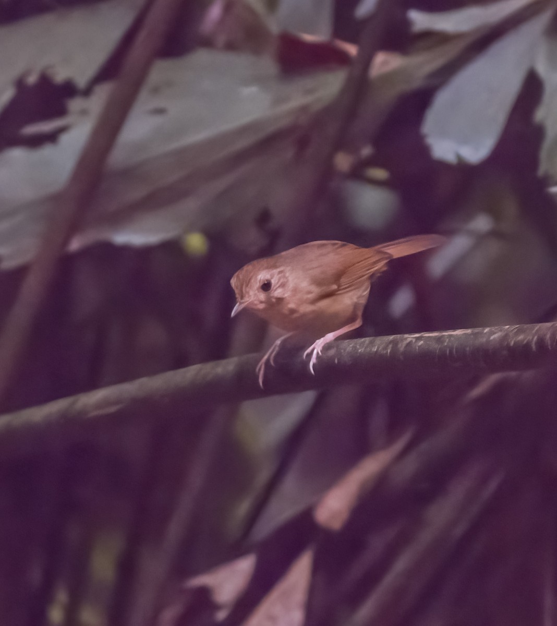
The brown bird at [316, 287] has a width of 5.7 cm.
Taking its longest dimension, the brown bird at [316, 287] measures about 13.0 cm.
A straight line from the leaf at [482, 96] to the brown bird at [316, 287] would be 16.2 cm long.
